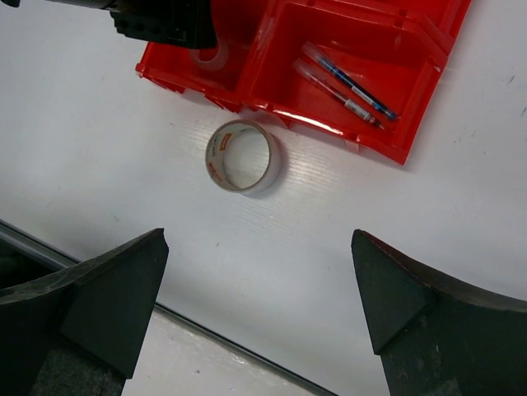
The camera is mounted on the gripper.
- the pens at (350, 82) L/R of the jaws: right
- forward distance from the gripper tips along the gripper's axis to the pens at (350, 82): 26.3 centimeters
